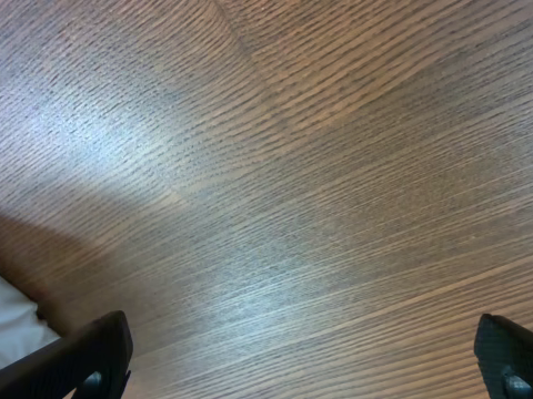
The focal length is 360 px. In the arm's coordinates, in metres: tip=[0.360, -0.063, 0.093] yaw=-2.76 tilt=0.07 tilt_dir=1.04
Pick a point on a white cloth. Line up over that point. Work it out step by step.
White cloth: pixel (4, 333)
Where the gripper would land: (323, 176)
Gap right in the picture ≈ -0.224 m
Gap up in the picture ≈ -0.127 m
Picture right, in the arm's axes = (cos(yaw), sin(yaw)) = (cos(-2.76), sin(-2.76)) = (-0.928, -0.372)
Picture up, in the arm's axes = (-sin(yaw), cos(yaw)) = (0.372, -0.928)
Move = gap right × picture right + gap up × picture up = -0.224 × (-0.928, -0.372) + (-0.127) × (0.372, -0.928) = (0.161, 0.201) m
Target = tip + move = (0.360, -0.063) + (0.161, 0.201) = (0.521, 0.138) m
Distance to move = √(0.161² + 0.201²) = 0.258 m
Lined up already (within 0.02 m)? 0.258 ≥ 0.02, so no
